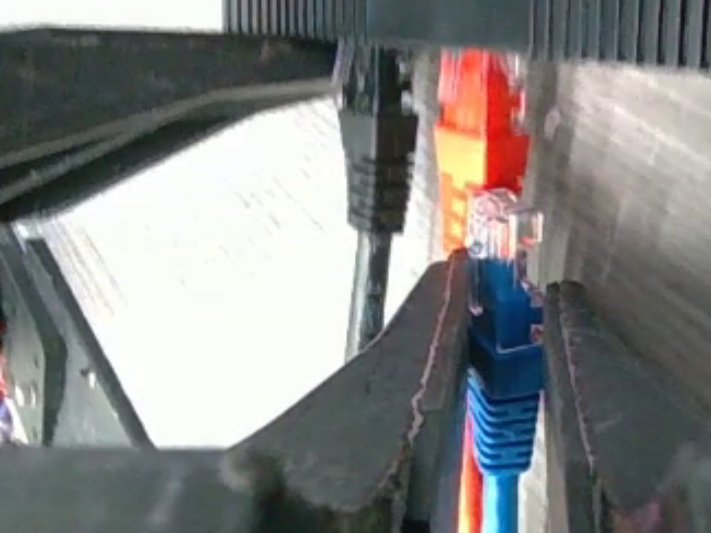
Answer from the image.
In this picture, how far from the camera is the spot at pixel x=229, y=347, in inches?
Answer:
I'd say 11.0 inches.
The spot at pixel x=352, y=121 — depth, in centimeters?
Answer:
16.5 centimeters or so.
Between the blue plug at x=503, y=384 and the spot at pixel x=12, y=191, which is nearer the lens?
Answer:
The blue plug at x=503, y=384 is closer to the camera.
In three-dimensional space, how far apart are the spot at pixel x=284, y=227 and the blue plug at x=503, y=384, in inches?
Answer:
Close to 4.5 inches.
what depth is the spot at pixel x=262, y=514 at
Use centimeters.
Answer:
The spot at pixel x=262, y=514 sits about 4.1 centimeters away.
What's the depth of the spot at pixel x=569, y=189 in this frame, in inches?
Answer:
5.8 inches.
